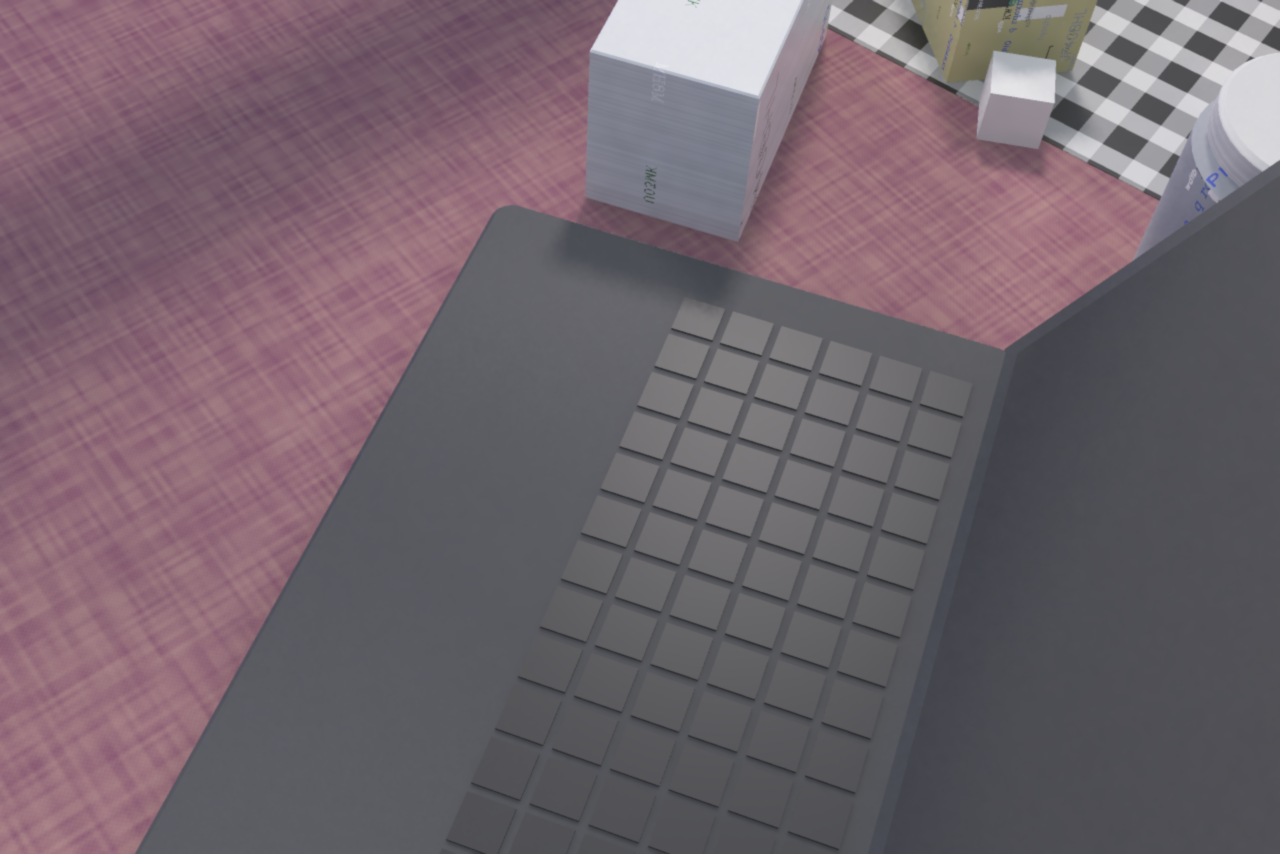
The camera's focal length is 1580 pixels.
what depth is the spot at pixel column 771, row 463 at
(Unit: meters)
approximately 0.554 metres
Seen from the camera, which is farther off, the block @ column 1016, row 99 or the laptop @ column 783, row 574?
the block
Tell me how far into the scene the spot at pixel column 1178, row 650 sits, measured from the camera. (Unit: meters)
approximately 0.392 metres
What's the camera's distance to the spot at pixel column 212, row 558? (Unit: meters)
approximately 0.536 metres
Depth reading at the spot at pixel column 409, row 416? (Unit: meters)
approximately 0.559 metres
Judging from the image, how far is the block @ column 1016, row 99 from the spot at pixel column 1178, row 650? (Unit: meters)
approximately 0.320 metres
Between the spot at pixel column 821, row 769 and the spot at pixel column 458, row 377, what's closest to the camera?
the spot at pixel column 821, row 769
